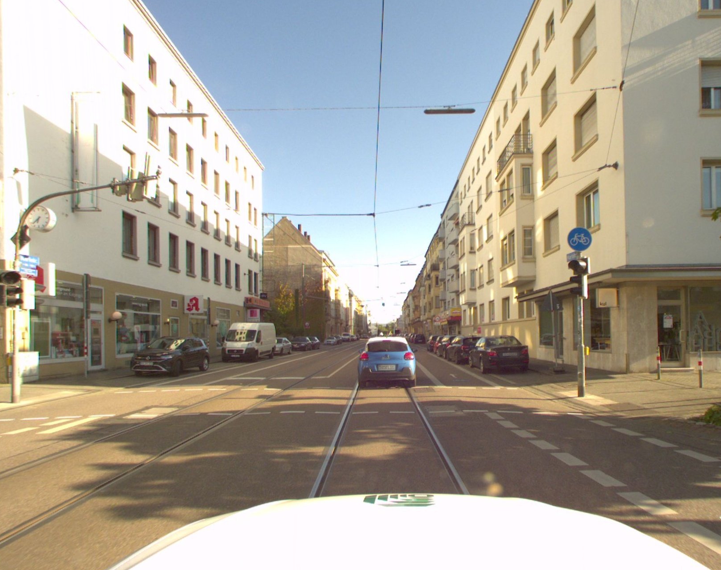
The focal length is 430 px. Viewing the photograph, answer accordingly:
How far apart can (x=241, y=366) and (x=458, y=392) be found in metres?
15.1

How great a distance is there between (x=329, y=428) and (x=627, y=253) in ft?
38.4

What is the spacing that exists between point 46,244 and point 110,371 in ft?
19.0

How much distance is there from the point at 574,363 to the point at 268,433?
14703 millimetres

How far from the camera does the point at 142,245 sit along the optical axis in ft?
75.0

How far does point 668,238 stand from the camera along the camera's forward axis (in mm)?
13406

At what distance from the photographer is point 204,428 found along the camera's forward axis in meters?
7.39

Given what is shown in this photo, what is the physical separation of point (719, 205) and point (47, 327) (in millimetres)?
20730

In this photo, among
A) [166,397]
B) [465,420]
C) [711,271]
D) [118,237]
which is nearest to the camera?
[465,420]

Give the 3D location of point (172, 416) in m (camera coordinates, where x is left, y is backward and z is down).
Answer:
(3.66, -8.54, 2.59)

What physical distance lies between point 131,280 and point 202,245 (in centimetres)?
852

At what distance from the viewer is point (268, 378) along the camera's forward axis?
15960 millimetres

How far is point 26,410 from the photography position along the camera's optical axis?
413 inches

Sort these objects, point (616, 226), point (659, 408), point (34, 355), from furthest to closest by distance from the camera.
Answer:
point (34, 355), point (616, 226), point (659, 408)

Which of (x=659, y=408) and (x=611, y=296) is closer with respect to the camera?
(x=659, y=408)

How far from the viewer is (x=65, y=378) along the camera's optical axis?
54.5 ft

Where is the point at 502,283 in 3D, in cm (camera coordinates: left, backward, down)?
(-849, -2507, -1)

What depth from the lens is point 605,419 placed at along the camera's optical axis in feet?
24.1

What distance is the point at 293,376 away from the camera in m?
16.4

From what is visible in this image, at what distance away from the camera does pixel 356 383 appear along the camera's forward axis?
13729 millimetres

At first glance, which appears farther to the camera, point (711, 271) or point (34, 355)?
point (34, 355)

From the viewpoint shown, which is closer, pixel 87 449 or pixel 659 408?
pixel 87 449

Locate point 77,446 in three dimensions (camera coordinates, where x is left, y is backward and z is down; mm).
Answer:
(4127, -6435, 2360)
